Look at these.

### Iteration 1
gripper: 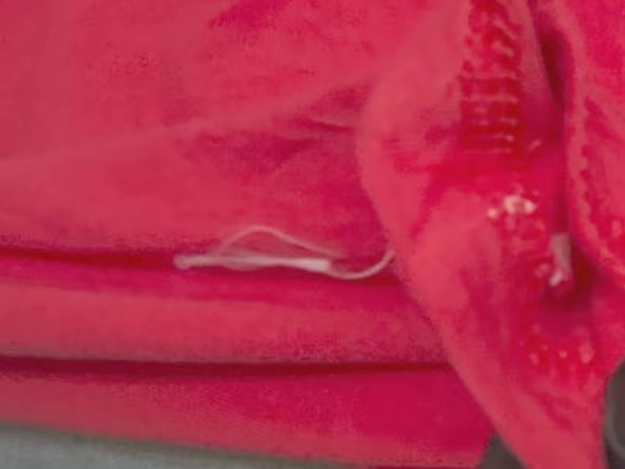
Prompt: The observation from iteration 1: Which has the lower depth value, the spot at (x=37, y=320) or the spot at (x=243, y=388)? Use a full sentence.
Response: The spot at (x=37, y=320) and the spot at (x=243, y=388) differ in depth, and the closer of them is the spot at (x=243, y=388).


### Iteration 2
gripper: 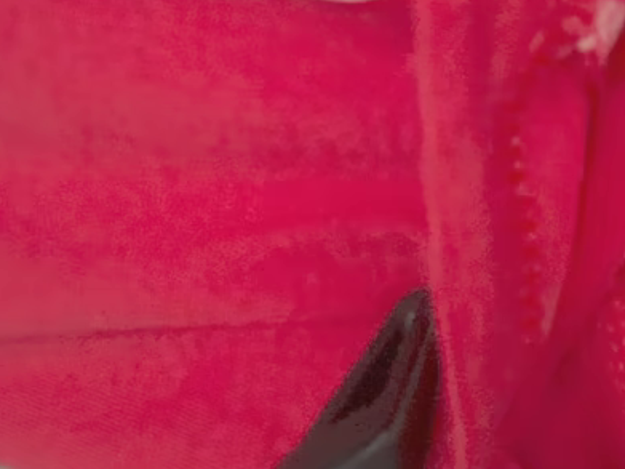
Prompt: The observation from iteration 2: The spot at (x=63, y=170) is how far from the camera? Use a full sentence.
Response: The camera is separated from the spot at (x=63, y=170) by 133 millimetres.


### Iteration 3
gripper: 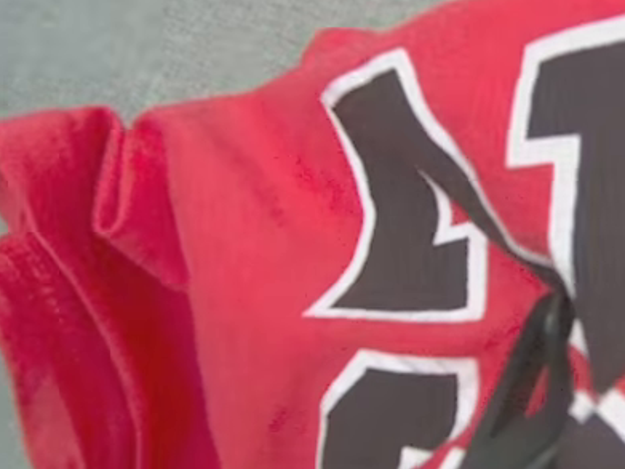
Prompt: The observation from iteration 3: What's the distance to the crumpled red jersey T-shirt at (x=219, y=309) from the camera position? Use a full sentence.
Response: The z-distance from the camera to the crumpled red jersey T-shirt at (x=219, y=309) is 134 millimetres.

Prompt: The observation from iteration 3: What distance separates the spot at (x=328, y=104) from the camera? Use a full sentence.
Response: Measured from the camera, the spot at (x=328, y=104) is 126 millimetres away.

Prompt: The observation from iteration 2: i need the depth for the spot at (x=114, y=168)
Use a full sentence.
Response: Looking through the camera, the spot at (x=114, y=168) is about 127 millimetres away.

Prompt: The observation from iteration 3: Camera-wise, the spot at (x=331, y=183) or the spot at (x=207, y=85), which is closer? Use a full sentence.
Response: Measured from the camera, the closer of the spot at (x=331, y=183) and the spot at (x=207, y=85) is the spot at (x=331, y=183).

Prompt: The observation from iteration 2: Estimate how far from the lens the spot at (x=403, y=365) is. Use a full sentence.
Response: Looking through the camera, the spot at (x=403, y=365) is about 91 millimetres away.

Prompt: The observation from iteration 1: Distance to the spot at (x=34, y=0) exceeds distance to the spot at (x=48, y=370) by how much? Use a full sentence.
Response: The distance from the camera to the spot at (x=34, y=0) exceeds that to the spot at (x=48, y=370) by 72 millimetres.

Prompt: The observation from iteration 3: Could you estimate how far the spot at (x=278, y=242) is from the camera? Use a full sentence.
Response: The range from the camera to the spot at (x=278, y=242) is 129 millimetres.

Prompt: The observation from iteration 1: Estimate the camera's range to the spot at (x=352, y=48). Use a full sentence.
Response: Seen from the camera, the spot at (x=352, y=48) lies at a depth of 202 millimetres.

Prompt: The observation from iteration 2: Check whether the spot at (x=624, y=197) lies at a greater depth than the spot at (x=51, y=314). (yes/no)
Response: no

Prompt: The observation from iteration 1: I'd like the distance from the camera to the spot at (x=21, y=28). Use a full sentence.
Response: In camera coordinates, the spot at (x=21, y=28) has a depth of 284 millimetres.

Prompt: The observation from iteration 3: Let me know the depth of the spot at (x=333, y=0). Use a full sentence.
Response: From the lens, the spot at (x=333, y=0) is about 267 millimetres away.

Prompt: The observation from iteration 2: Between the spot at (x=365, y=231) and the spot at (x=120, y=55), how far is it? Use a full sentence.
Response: Measured point to point, the spot at (x=120, y=55) and the spot at (x=365, y=231) are 42 millimetres apart.

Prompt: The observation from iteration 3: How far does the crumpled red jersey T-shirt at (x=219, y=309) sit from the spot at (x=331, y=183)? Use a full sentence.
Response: Measured point to point, the spot at (x=331, y=183) and the crumpled red jersey T-shirt at (x=219, y=309) are 27 millimetres apart.

